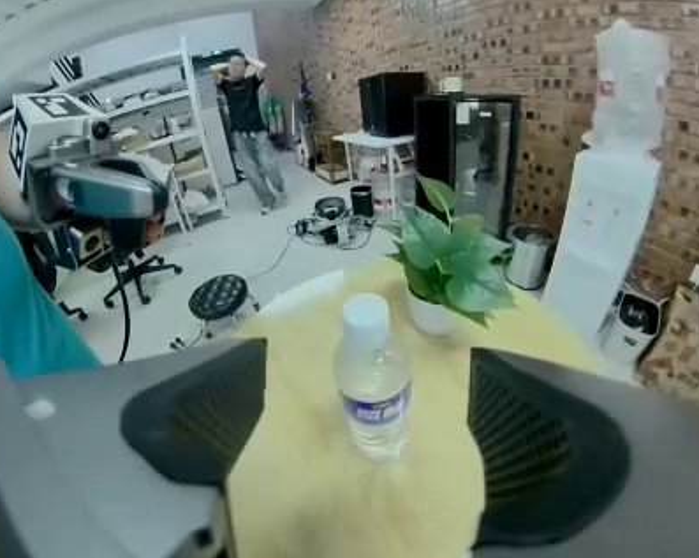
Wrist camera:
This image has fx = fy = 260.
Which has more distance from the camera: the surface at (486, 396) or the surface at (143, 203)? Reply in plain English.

It's the surface at (143, 203).

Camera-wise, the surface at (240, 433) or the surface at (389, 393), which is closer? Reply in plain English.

The surface at (240, 433) is nearer.

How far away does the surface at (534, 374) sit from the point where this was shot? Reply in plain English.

2.2 inches from the camera.

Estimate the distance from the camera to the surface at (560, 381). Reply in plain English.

The depth is 2.0 inches.

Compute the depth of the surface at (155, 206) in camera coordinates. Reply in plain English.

The camera is 6.1 inches from the surface at (155, 206).

